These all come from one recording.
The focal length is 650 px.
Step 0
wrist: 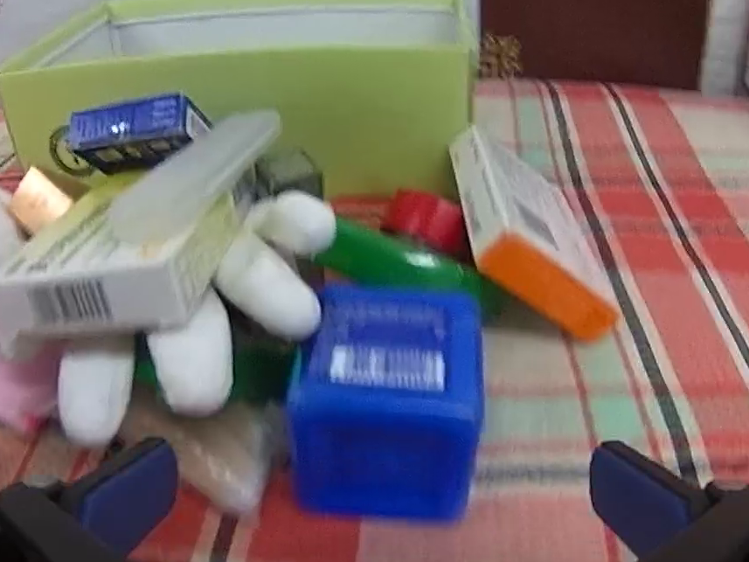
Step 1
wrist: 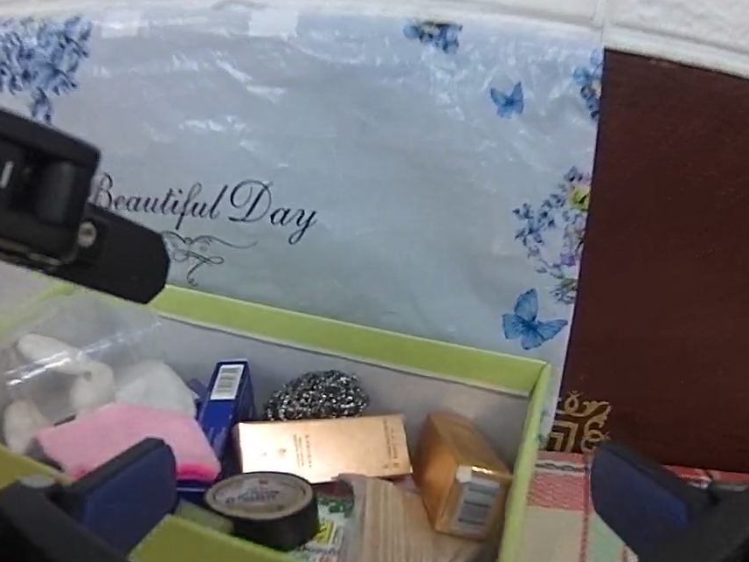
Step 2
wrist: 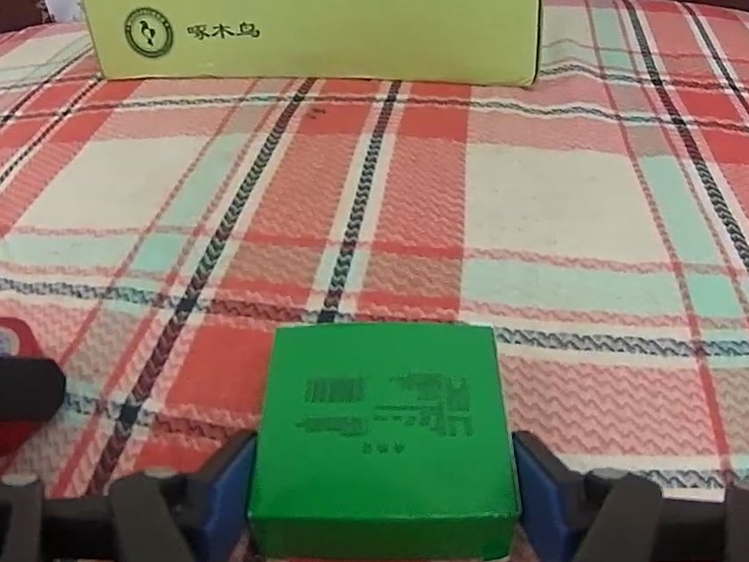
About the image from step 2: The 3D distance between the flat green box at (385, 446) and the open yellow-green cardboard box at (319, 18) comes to 27.1 cm.
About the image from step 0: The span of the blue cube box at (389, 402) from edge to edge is 5.2 cm.
